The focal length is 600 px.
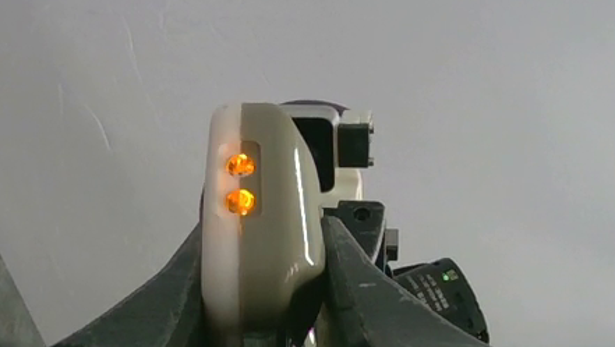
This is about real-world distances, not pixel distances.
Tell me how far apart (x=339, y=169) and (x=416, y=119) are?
0.484 metres

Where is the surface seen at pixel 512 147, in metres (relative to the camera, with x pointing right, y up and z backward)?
(0.265, 0.035, -0.796)

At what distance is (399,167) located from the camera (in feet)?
2.580

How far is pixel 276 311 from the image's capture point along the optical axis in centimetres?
10.2

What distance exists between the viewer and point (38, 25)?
709 mm

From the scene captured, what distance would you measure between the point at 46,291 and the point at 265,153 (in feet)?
2.373

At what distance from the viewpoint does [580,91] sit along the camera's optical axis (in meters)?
0.792

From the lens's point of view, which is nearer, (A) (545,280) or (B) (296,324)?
(B) (296,324)

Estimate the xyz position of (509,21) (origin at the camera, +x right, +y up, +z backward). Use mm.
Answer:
(254, 192, -768)

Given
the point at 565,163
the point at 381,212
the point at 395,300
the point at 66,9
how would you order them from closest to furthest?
1. the point at 395,300
2. the point at 381,212
3. the point at 66,9
4. the point at 565,163

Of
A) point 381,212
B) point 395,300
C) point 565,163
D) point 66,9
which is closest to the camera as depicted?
point 395,300

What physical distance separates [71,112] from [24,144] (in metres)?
0.071

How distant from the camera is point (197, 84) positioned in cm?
74.2

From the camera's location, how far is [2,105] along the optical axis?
2.344 feet

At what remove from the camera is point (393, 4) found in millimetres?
751

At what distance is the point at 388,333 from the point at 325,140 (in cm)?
23.2

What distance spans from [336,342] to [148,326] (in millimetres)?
29

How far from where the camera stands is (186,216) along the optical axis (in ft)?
2.506

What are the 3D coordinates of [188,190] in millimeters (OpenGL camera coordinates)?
(-151, -21, -760)

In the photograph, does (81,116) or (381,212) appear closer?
(381,212)

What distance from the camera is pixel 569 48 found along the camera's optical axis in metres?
0.781

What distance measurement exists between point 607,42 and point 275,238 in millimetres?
803

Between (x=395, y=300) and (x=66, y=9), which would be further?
(x=66, y=9)
